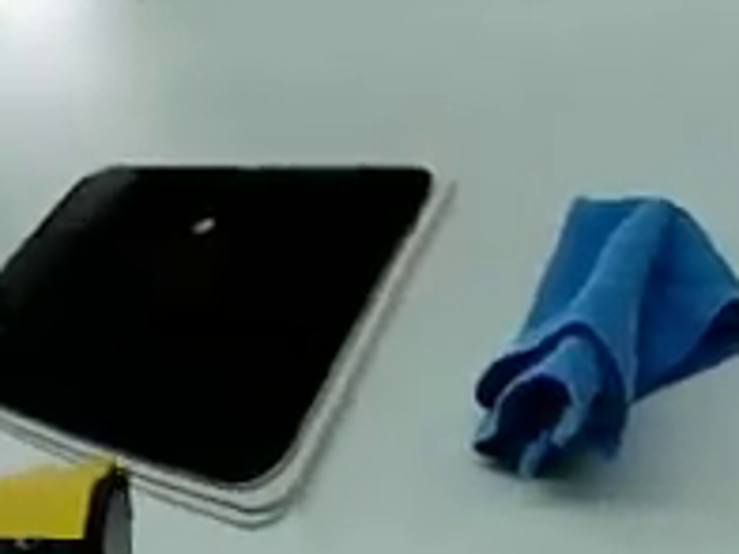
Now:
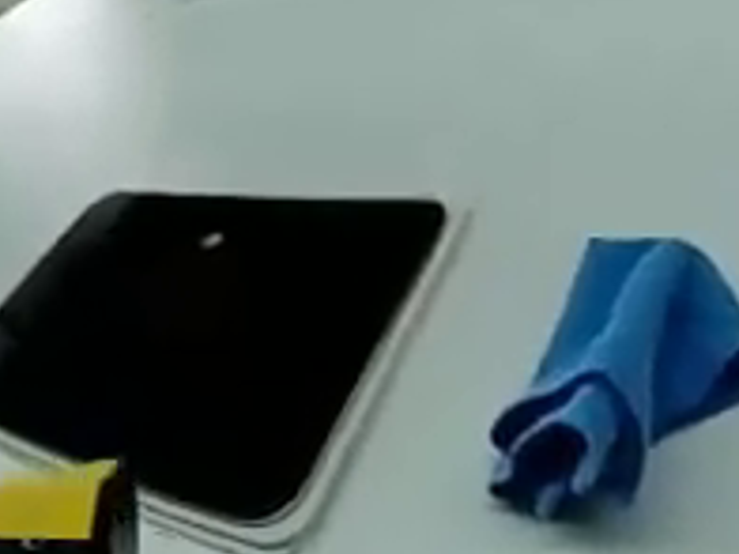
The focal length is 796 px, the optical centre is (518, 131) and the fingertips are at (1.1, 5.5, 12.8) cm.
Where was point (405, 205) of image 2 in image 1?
[392, 172]
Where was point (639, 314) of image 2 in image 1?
[623, 270]
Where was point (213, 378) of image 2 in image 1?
[200, 348]
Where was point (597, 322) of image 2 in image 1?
[581, 277]
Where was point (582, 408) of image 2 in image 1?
[565, 360]
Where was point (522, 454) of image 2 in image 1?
[505, 407]
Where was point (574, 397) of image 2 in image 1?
[557, 349]
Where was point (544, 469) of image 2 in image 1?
[528, 423]
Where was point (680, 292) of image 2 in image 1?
[664, 251]
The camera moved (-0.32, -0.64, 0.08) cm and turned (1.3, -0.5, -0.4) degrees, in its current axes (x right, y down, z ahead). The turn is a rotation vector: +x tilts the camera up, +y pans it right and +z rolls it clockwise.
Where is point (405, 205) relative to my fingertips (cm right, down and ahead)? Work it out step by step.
Same point in image 1: (392, 172)
Lens distortion: small
Corrected for the turn = (392, 172) rotated by (-1.3, 0.5, 0.4) degrees = (399, 189)
Disparity in y = 189 - 205 = -16 px
Pixels from centre = 189 - 131 = 58 px
Depth = (focal length * move down - pixels from centre * move ahead) / disparity = (796 * (-0.64) - 58 * 0.08) / (-16) = (-509.44 - 4.64) / (-16) = -514.08 / (-16) = 32.1 cm
Right of the camera = (x - centre x) * depth / focal length = (405 - 518) * 32.1 / 796 = -4.6 cm
Down from the camera = (y - centre y) * depth / focal length = (205 - 131) * 32.1 / 796 = 3.0 cm
Offset = (right, down, depth) - fingertips = (-4.6, 3.0, 32.1) - (1.1, 5.5, 12.8) = (-5.7, -2.5, 19.3) cm
Would the fingertips close on that exact spot? no
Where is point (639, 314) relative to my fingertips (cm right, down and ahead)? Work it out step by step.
Same point in image 1: (623, 270)
Lens distortion: too large to triangulate
Depth by eye ~ 22.0 cm
Right of the camera ~ 3.4 cm
Down from the camera ~ 5.2 cm
Offset = (right, down, depth) - fingertips = (3.4, 5.2, 22.0) - (1.1, 5.5, 12.8) = (2.3, -0.3, 9.2) cm
Would the fingertips close on that exact spot? no
